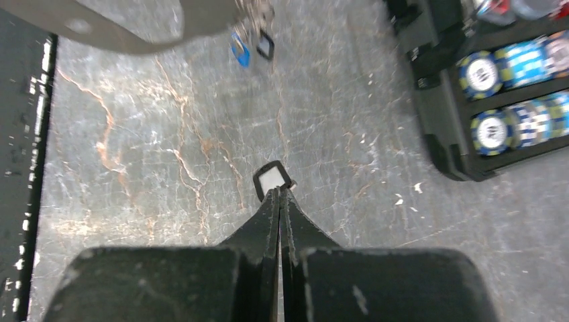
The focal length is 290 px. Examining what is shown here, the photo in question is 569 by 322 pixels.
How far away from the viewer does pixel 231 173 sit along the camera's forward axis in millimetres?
270

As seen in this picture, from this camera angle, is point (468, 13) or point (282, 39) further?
point (282, 39)

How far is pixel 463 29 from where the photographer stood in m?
0.202

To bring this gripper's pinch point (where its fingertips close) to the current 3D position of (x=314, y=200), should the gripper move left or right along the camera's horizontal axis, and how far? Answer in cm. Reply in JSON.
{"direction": "right", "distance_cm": 3.2}

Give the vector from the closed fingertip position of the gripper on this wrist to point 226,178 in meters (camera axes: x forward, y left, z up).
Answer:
(0.120, 0.051, 0.001)

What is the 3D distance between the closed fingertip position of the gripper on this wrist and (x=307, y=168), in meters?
0.134

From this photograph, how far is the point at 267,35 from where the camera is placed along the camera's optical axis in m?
0.279

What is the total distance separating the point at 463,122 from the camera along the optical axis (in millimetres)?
242

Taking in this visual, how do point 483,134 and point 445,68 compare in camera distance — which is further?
point 483,134

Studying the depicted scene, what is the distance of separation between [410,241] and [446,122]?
4.86 inches

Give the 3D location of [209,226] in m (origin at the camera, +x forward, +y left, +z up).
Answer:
(0.266, 0.068, -0.059)

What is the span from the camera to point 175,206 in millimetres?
263

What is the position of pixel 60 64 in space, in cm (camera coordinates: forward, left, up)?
(25.3, 19.6, 8.6)

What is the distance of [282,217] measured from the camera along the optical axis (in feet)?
0.343

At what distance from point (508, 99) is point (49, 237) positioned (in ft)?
1.362

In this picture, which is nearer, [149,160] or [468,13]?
[468,13]

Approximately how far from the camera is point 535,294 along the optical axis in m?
0.312

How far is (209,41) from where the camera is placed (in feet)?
0.889

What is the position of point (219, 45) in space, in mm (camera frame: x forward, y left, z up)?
(272, 60, 109)

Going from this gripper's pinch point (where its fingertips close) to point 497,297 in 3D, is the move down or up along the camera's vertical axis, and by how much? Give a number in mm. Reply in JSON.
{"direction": "down", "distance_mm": 127}

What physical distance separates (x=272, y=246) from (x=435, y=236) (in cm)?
27.5

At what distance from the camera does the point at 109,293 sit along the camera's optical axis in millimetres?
31

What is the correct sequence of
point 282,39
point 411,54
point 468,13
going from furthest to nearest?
point 282,39 > point 411,54 > point 468,13

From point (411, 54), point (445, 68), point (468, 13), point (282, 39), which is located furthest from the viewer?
point (282, 39)

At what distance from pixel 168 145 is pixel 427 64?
0.763 feet

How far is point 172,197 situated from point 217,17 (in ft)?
0.568

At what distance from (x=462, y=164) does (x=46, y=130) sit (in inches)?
14.15
